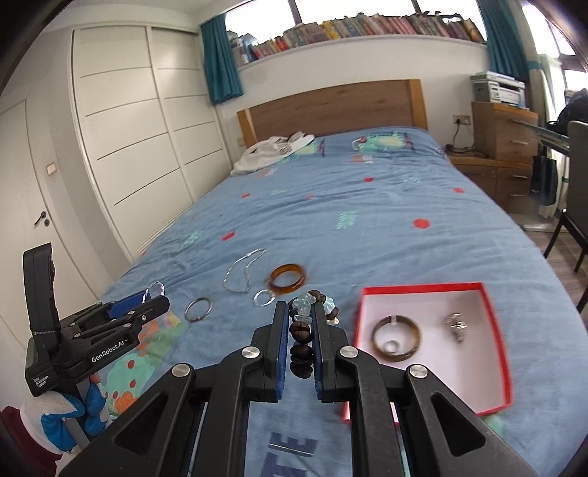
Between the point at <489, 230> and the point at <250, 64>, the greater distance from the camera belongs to the point at <250, 64>.
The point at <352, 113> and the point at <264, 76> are 33.3 inches apart.
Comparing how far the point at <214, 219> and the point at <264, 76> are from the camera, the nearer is the point at <214, 219>.
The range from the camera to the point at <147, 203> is 47.0 inches.
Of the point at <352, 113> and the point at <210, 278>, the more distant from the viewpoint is the point at <352, 113>.
